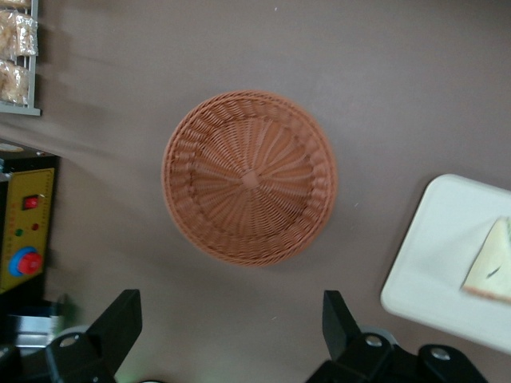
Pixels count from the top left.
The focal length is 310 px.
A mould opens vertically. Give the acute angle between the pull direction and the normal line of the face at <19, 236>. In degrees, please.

90°

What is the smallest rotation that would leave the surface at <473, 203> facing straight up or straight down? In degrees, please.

0°

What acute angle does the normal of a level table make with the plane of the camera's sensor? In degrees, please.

77°

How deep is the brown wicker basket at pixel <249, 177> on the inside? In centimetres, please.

5cm

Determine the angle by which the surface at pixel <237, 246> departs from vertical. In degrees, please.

35°

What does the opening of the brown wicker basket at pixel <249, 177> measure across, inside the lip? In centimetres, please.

28cm

